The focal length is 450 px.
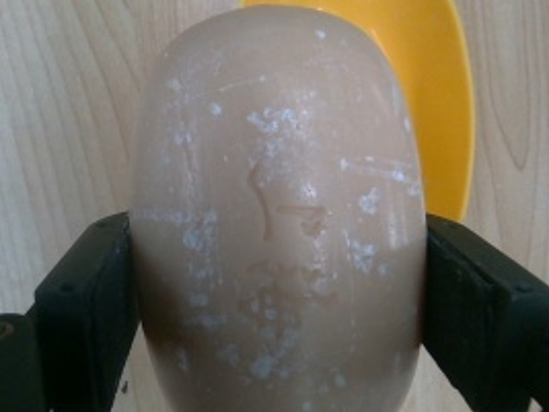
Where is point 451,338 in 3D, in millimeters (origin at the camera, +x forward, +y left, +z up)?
(80, -31, -23)

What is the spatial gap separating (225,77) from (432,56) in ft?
0.314

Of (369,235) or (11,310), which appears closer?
(369,235)

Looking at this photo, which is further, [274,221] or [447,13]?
[447,13]

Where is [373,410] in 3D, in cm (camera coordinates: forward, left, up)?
(7.9, -1.7, -3.6)

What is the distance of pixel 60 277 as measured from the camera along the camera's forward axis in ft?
0.212

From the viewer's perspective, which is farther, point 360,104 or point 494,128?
point 494,128

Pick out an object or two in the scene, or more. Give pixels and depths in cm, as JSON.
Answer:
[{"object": "yellow bowl", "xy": [432, 97], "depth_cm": 14.3}]

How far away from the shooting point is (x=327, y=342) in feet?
0.234

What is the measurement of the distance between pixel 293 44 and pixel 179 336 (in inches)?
1.98

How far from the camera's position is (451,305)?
7.9 cm

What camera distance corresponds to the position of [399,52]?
0.148 meters

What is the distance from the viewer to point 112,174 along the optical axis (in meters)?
0.182

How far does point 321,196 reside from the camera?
0.067 m

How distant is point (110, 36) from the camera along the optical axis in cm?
17.8

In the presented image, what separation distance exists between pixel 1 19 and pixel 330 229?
0.574 feet

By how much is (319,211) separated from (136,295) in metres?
0.040

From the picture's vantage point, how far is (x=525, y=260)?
0.696 ft
